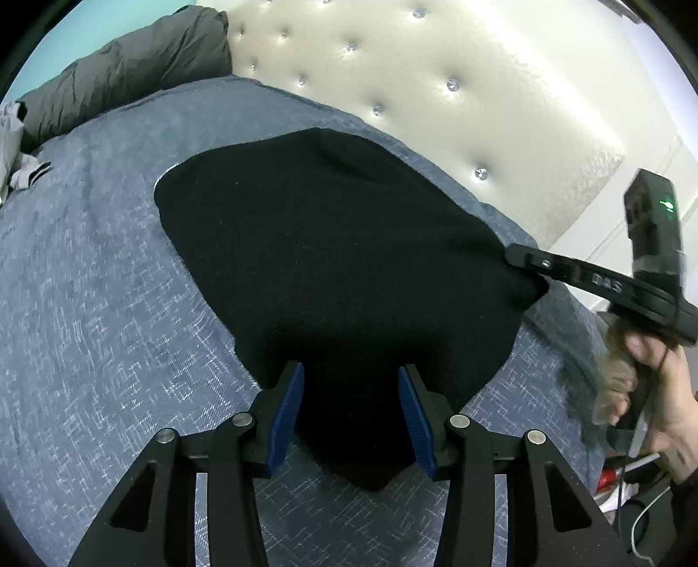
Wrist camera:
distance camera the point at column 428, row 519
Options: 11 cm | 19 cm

11 cm

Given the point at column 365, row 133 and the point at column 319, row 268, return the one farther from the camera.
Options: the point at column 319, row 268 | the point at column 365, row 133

the point at column 365, row 133

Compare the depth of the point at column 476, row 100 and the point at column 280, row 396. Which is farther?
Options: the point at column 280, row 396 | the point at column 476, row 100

the point at column 476, row 100

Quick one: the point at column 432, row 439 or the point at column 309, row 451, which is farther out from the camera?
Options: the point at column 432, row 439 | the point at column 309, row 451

the point at column 309, row 451

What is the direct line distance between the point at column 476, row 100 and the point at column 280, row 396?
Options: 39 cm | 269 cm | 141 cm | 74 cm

39 cm

